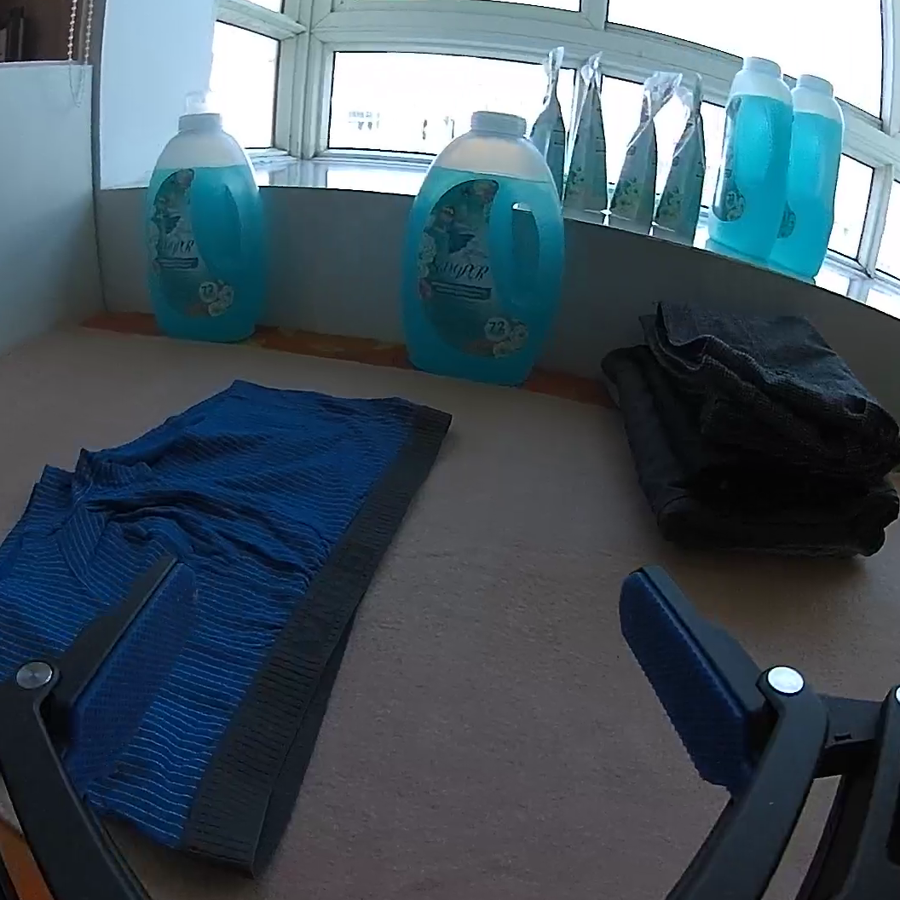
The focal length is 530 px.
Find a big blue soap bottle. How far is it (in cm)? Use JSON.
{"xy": [483, 235], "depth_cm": 48.1}
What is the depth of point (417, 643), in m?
0.257
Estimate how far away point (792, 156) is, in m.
0.465
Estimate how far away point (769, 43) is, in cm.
82.7
